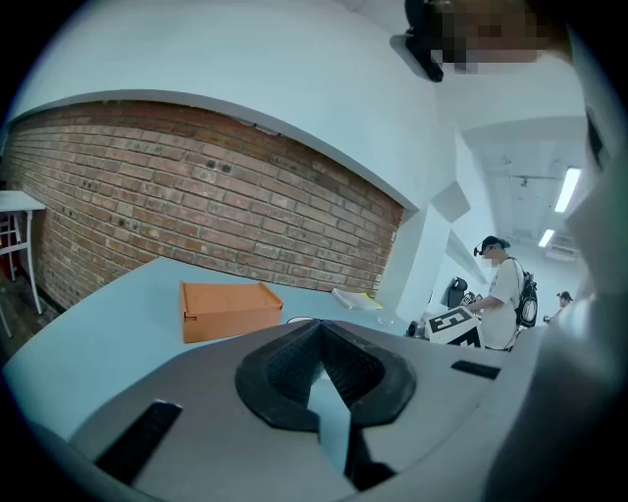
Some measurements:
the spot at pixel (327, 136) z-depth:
52.0 centimeters
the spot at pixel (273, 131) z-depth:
55.7 centimeters
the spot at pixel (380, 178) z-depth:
66.4 centimeters
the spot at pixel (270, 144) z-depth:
56.7 centimeters
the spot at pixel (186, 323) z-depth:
20.8 centimeters
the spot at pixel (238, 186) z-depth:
56.0 centimeters
